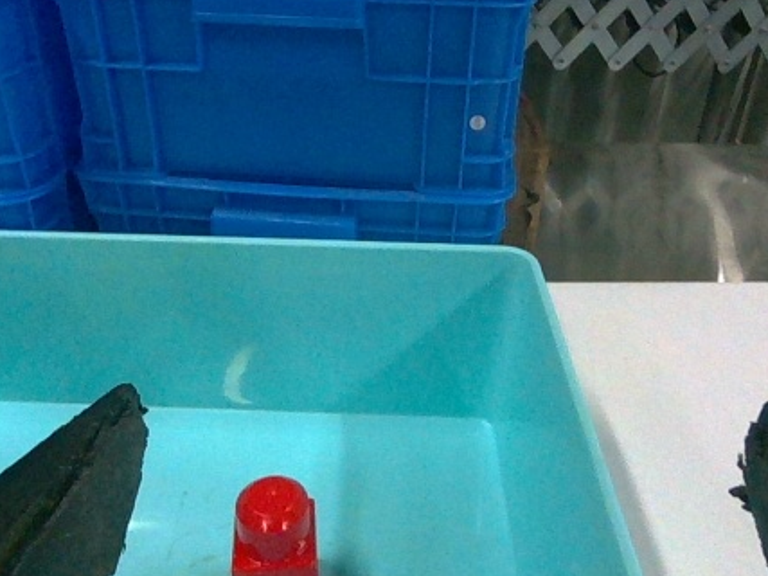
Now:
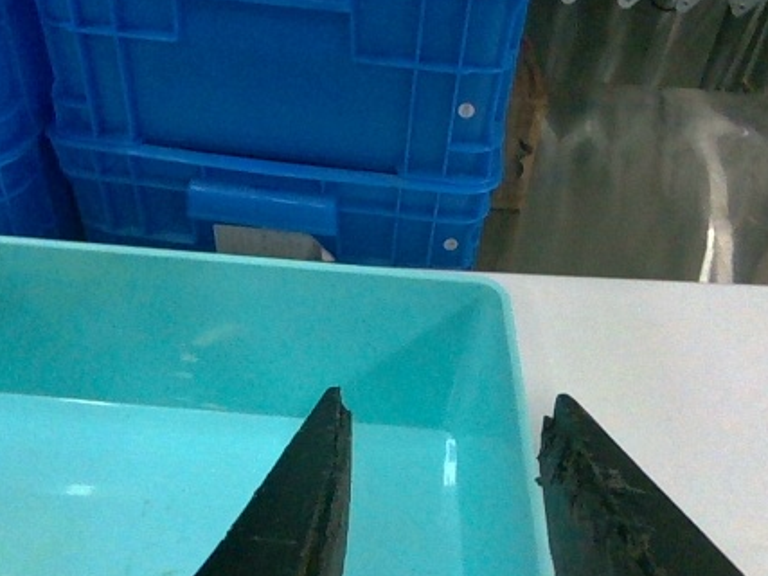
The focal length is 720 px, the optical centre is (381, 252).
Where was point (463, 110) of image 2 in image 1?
[474, 122]
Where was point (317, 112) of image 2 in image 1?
[335, 133]
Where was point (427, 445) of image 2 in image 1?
[464, 435]
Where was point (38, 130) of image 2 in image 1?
[66, 168]
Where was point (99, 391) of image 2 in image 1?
hidden
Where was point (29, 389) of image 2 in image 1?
[62, 397]
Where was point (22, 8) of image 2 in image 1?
[54, 52]
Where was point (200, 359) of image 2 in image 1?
[234, 354]
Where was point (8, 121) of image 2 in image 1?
[39, 156]
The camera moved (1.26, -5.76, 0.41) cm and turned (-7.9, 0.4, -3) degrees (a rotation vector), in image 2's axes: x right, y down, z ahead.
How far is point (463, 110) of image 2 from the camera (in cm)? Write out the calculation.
In image 1: (474, 122)
Lens distortion: small
Without the rotation = (474, 122) rotated by (7.9, -0.4, 3) degrees = (482, 22)
Parallax in y = 22 - 110 = -88 px
Pixels from centre = 22 - 252 = -230 px
Depth = (focal length * move down - pixels from centre * move ahead) / parallax = (720 * (-5.76) - (-230) * 0.41) / (-88) = (-4147.2 - (-94.3)) / (-88) = -4052.9 / (-88) = 46.1 cm
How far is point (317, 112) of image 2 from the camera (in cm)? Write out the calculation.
In image 1: (335, 133)
Lens distortion: small
Without the rotation = (335, 133) rotated by (7.9, -0.4, 3) degrees = (337, 25)
Parallax in y = 25 - 112 = -87 px
Pixels from centre = 25 - 252 = -227 px
Depth = (focal length * move down - pixels from centre * move ahead) / parallax = (720 * (-5.76) - (-227) * 0.41) / (-87) = (-4147.2 - (-93.07)) / (-87) = -4054.13 / (-87) = 46.6 cm
